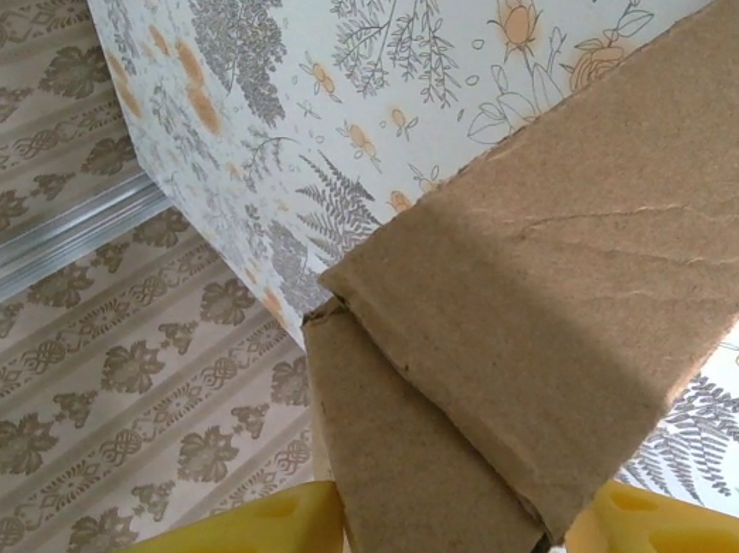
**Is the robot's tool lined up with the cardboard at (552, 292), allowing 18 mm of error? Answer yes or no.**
no

